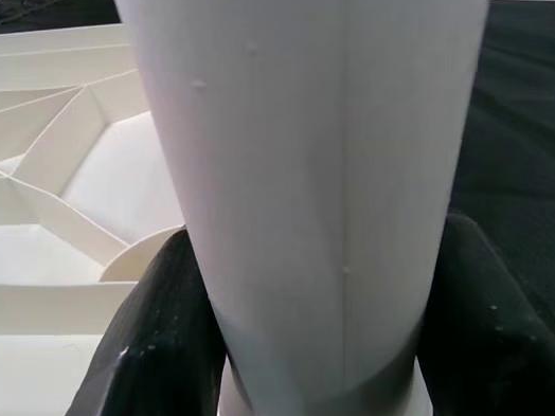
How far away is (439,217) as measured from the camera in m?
0.06

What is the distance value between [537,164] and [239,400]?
306mm

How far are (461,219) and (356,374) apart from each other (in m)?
0.03

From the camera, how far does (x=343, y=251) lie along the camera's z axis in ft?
0.17

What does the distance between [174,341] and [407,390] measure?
3.9 centimetres

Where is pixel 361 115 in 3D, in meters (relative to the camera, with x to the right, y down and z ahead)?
(0.010, -0.011, 0.052)

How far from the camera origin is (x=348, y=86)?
5.0 cm

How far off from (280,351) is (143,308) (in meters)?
0.02

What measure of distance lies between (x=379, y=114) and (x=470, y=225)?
2.9 centimetres

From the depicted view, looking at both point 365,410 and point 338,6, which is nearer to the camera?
point 338,6

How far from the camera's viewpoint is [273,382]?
66mm

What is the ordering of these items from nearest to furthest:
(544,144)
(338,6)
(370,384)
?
1. (338,6)
2. (370,384)
3. (544,144)

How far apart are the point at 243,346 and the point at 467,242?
38 millimetres

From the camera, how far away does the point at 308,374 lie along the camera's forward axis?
0.06 meters

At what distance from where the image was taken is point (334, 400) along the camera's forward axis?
0.07m

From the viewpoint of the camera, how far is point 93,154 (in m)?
0.31

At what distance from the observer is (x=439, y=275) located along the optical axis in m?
0.06

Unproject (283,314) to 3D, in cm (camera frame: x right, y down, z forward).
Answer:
(0.1, 1.4, 5.7)

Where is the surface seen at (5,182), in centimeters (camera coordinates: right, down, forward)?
(-16.2, -1.5, 25.2)

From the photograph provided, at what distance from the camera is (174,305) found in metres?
0.06

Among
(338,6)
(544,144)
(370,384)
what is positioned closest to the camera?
(338,6)

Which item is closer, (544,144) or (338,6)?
(338,6)

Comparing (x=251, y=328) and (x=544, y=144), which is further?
(x=544, y=144)
